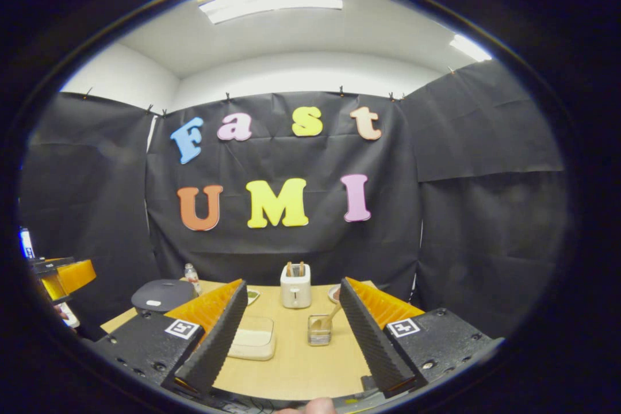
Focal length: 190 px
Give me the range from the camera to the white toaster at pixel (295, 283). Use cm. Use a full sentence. The depth of the white toaster at pixel (295, 283) is 69.9 cm.
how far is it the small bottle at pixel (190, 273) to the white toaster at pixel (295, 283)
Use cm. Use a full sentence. The small bottle at pixel (190, 273) and the white toaster at pixel (295, 283) sit about 51.2 cm from each other.
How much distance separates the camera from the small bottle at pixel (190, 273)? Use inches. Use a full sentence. Relative to the camera, the small bottle at pixel (190, 273) sits at a depth of 30.2 in.
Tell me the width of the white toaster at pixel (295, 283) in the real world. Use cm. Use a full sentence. Edge to edge, the white toaster at pixel (295, 283) spans 12.0 cm.
